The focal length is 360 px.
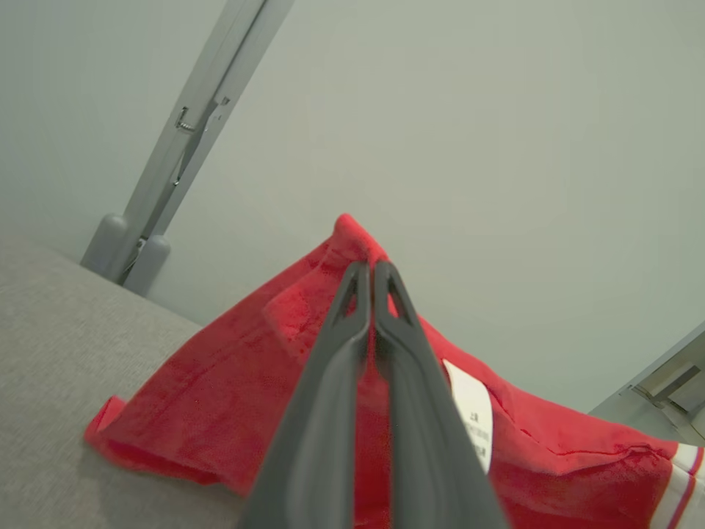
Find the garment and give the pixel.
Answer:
(218,382)

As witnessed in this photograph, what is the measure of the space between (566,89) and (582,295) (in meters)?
0.360

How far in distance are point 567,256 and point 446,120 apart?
320 millimetres

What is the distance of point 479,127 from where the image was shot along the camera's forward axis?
20.82 inches

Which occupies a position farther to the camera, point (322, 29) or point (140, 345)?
point (322, 29)

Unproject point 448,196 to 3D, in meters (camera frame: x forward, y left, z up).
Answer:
(0.570, -0.154, 0.109)

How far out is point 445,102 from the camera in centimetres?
51.4

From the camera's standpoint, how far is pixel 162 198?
549 mm

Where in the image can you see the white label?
(472, 419)

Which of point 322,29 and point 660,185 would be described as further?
point 660,185

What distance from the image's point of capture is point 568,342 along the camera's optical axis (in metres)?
0.688

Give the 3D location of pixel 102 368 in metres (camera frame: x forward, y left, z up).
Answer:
(0.232, 0.161, -0.067)

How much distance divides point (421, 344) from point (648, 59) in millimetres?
674

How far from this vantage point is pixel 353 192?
565 mm

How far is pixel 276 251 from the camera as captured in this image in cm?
60.3

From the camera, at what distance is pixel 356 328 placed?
0.081 m

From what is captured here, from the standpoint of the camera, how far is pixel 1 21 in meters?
0.418

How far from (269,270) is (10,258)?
14.88 inches

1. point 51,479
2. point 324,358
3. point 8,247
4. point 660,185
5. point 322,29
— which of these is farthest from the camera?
point 660,185
